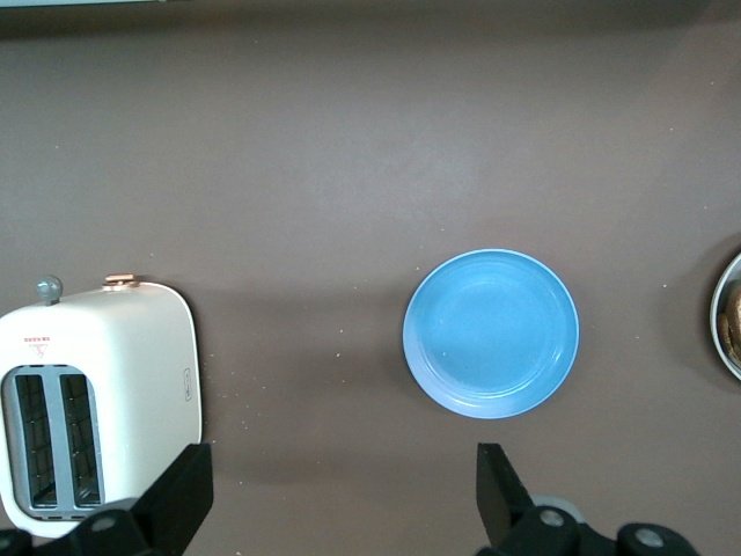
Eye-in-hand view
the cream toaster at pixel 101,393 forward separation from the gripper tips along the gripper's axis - 0.227 metres
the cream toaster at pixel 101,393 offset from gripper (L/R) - 0.233 metres to the left
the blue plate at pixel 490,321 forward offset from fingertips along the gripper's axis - 0.360 metres
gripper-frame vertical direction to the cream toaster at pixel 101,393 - down
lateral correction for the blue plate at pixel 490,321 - right
